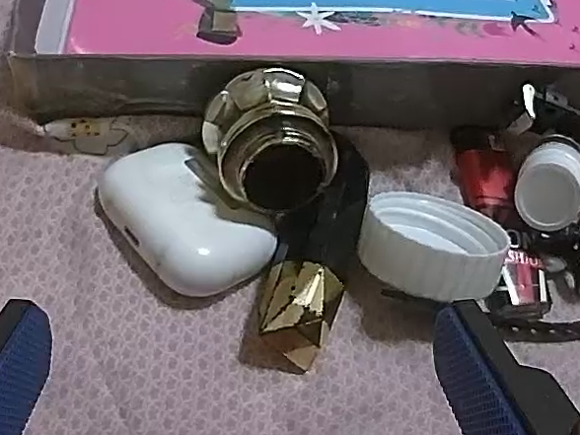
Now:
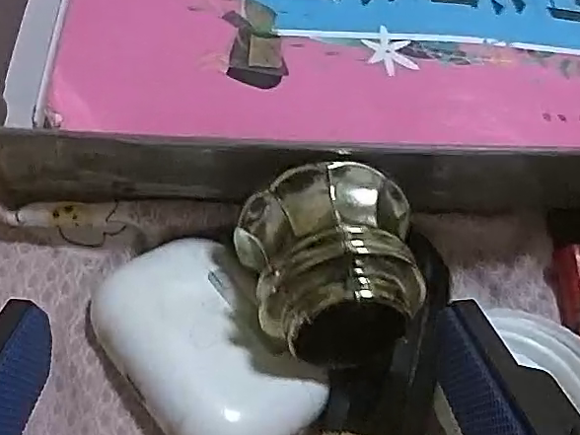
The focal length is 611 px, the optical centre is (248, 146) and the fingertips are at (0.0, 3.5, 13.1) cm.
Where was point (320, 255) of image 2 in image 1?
[256, 117]
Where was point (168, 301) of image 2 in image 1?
[154, 176]
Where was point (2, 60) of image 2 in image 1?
[33, 24]
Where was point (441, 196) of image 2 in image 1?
[359, 111]
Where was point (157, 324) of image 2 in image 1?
[145, 190]
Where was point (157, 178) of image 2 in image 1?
[147, 94]
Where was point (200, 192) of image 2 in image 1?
[178, 107]
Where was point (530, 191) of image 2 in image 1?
[433, 113]
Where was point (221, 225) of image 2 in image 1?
[194, 132]
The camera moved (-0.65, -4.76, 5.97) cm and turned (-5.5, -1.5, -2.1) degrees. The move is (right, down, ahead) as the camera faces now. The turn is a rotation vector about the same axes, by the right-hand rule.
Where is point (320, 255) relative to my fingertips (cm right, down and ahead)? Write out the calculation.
Same point in image 1: (256, 117)
Lens distortion: small
Corrected for the turn = (256, 117) rotated by (5.5, 1.5, 2.1) degrees = (274, 58)
Parallax in y = 58 - 255 = -197 px
Pixels from centre = 58 - 146 = -88 px
Depth = (focal length * move down - pixels from centre * move ahead) / parallax = (611 * (-4.76) - (-88) * 5.97) / (-197) = (-2908.36 - (-525.36)) / (-197) = -2383 / (-197) = 12.1 cm
Right of the camera = (x - centre x) * depth / focal length = (320 - 248) * 12.1 / 611 = 1.4 cm
Down from the camera = (y - centre y) * depth / focal length = (255 - 146) * 12.1 / 611 = 2.2 cm
Offset = (right, down, depth) - fingertips = (1.4, 2.2, 12.1) - (0.0, 3.5, 13.1) = (1.4, -1.3, -1.0) cm
Between the fingers? maybe
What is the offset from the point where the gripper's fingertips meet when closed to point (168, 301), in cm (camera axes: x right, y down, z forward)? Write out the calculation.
Same point in image 1: (154, 176)
Lens distortion: small
Corrected for the turn = (154, 176) rotated by (5.5, 1.5, 2.1) degrees = (170, 114)
Parallax in y = 114 - 301 = -187 px
Pixels from centre = 114 - 146 = -32 px
Depth = (focal length * move down - pixels from centre * move ahead) / parallax = (611 * (-4.76) - (-32) * 5.97) / (-187) = (-2908.36 - (-191.04)) / (-187) = -2717.32 / (-187) = 14.5 cm
Right of the camera ≈ -2.0 cm
Down from the camera ≈ 3.8 cm
Offset = (right, down, depth) - fingertips = (-2.0, 3.8, 14.5) - (0.0, 3.5, 13.1) = (-2.0, 0.3, 1.4) cm
Between the fingers? maybe
